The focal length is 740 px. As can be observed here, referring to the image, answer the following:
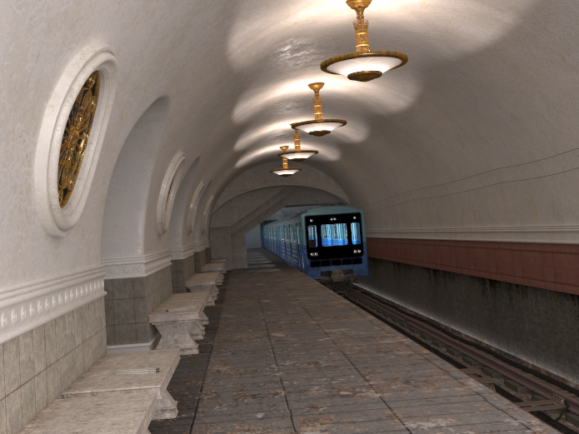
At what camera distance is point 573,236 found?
9.87 m

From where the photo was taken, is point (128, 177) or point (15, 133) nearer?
point (15, 133)

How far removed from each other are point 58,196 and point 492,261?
10.0 metres

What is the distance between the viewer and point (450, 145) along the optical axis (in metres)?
13.5

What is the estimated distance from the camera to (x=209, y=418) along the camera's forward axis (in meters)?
5.80

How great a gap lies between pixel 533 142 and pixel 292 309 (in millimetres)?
5199

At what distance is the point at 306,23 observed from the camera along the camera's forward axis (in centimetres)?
904

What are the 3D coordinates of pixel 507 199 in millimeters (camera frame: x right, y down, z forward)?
(3538, -288, 12034)

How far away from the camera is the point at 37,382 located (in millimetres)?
4106

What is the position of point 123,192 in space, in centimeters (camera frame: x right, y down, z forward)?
(-198, -30, 878)

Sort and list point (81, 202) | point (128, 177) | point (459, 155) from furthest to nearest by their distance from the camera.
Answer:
point (459, 155) → point (128, 177) → point (81, 202)

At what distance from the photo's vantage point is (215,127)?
495 inches

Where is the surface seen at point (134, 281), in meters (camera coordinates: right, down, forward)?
(-1.85, 0.77, 8.85)

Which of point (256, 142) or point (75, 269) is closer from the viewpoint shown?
point (75, 269)

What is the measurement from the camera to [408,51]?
10.5 m

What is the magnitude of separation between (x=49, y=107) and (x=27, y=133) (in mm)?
272

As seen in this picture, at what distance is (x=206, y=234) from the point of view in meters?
26.8

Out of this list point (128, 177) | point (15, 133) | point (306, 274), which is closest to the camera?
point (15, 133)

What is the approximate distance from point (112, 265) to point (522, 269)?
651 cm

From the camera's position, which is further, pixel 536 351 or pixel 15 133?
pixel 536 351

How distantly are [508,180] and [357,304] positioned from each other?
12453mm

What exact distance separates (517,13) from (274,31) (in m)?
2.78

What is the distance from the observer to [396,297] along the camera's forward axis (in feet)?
72.9
